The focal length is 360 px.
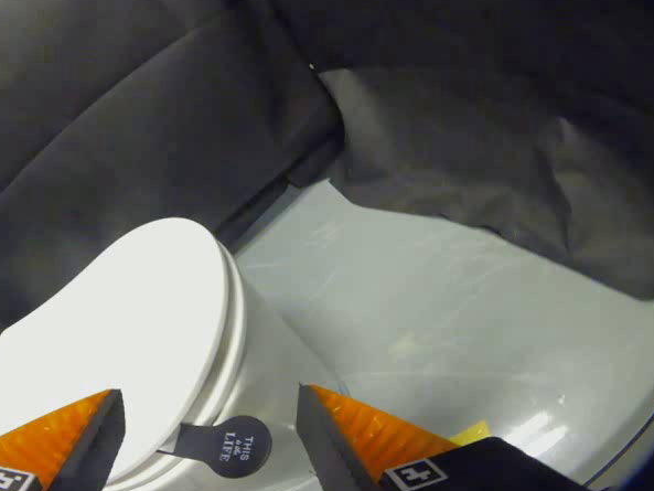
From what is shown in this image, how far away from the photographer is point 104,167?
69.4 centimetres

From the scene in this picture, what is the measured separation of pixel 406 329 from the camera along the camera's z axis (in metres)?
0.718

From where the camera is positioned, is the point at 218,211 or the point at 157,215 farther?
the point at 218,211

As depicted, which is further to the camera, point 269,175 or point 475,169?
point 269,175

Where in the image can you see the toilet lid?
(125,320)

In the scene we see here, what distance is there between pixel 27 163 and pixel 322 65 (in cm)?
76.6

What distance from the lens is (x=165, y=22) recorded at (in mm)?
582

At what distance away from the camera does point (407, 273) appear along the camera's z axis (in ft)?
2.674

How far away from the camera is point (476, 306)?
686mm

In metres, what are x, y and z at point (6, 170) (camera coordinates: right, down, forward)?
(-0.703, -0.200, 0.537)

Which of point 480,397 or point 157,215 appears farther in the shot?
point 157,215

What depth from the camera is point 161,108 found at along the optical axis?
70.0 cm

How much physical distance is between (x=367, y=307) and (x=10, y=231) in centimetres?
90.0

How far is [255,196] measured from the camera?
1.037 meters

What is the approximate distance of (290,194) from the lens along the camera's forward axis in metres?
1.177

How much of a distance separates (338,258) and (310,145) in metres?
0.403

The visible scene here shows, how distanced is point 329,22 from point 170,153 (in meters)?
0.530

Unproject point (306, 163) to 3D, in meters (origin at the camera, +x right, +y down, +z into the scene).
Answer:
(-0.057, -0.292, 1.094)
